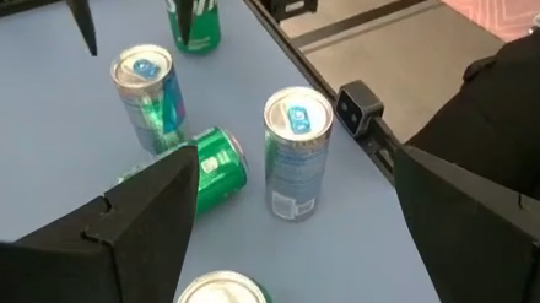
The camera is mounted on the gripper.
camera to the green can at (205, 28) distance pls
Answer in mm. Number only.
523

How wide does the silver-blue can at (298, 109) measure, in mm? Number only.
49

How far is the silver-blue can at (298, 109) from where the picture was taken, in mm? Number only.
309

